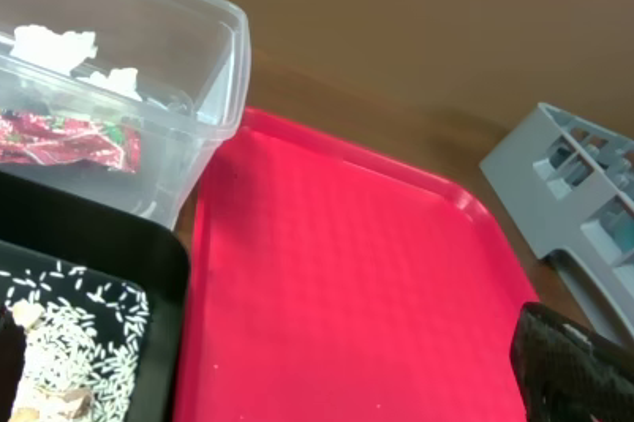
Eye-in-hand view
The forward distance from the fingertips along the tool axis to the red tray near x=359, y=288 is 214 millimeters.
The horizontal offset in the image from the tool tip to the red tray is 66 millimeters to the right.
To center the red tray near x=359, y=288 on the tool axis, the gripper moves 66 millimeters to the right and 178 millimeters down.
